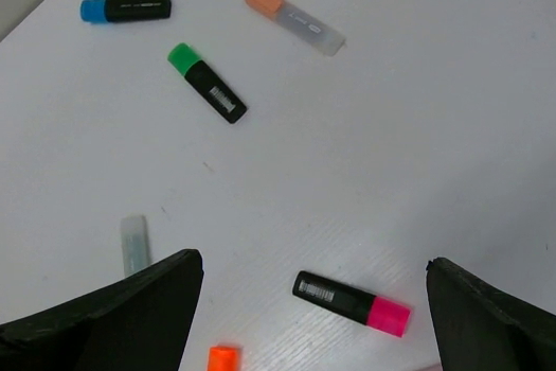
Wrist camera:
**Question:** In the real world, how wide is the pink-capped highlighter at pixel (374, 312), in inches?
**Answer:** 1.0

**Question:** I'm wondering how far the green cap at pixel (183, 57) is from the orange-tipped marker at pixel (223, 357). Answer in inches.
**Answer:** 12.0

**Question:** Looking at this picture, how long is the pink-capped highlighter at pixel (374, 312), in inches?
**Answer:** 4.1

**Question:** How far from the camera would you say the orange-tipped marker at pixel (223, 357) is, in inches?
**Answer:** 14.7

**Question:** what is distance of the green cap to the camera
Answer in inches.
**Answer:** 17.0

